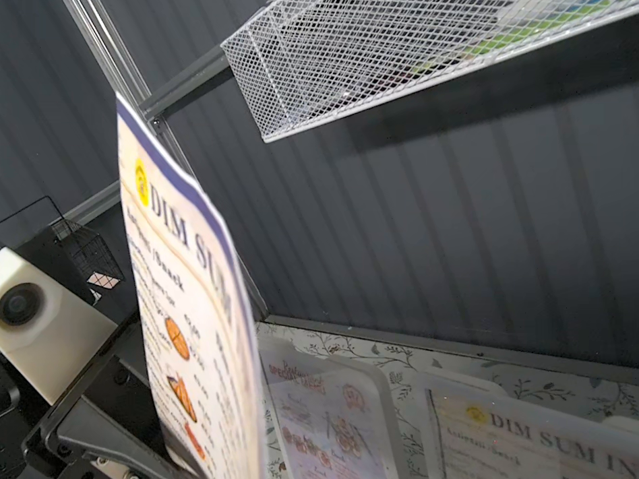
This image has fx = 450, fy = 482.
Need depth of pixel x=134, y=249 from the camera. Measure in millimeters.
150 mm
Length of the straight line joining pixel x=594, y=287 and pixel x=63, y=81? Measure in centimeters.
82.2 cm
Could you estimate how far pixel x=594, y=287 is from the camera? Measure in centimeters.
52.0 cm
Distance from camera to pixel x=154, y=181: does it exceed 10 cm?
Yep
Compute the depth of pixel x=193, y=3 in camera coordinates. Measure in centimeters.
63.9 cm
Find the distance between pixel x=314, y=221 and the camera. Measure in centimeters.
74.4 cm
